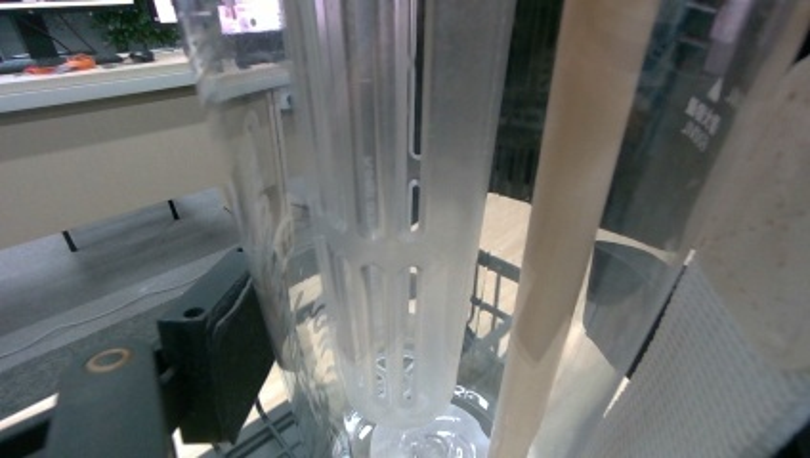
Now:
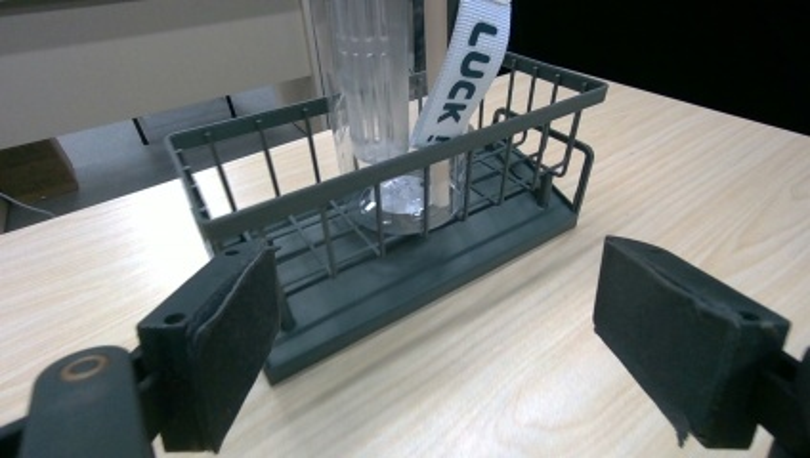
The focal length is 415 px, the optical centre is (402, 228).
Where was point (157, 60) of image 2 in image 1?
[89, 171]
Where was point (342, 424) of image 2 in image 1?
out of view
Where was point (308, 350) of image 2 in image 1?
out of view
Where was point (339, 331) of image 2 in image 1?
out of view
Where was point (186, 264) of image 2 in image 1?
out of view
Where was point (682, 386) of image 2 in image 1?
on the gripper
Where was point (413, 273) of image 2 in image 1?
out of view
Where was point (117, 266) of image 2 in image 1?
out of view
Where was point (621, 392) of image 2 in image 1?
out of view
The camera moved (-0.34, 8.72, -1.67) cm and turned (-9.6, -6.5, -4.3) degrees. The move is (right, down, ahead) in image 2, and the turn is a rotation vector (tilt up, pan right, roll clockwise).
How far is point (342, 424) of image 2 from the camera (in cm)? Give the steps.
Match in image 1: out of view, so can't triangulate
Depth ≈ 19.4 cm
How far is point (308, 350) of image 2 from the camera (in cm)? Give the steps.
Match in image 1: out of view, so can't triangulate
Depth ≈ 21.3 cm
